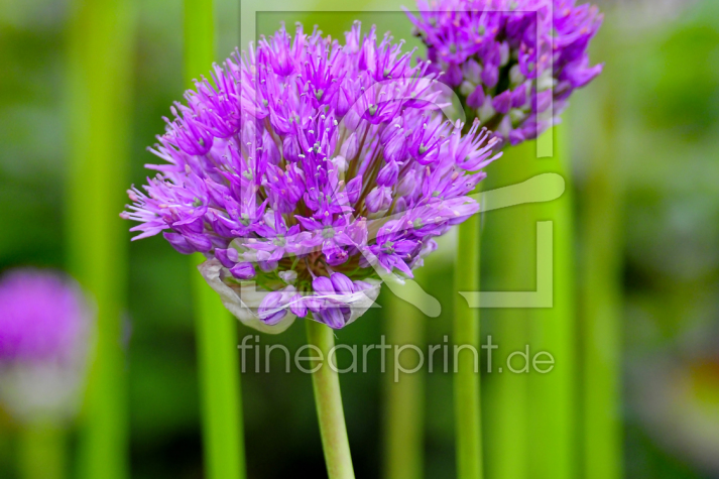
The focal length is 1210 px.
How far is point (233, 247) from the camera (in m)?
0.287
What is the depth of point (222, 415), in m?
0.330
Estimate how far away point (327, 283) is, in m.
0.287
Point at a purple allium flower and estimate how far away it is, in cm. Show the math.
Location: (310, 174)
Opposite edges: (137, 232), (476, 126)
Size in the image = sqrt((476 - 137)**2 + (232 - 126)**2) = 355 px
Real size ~ 8.5 cm
Depth = focal length * real size / size in the image = 1210 * 8.5 / 355 = 29.0 cm
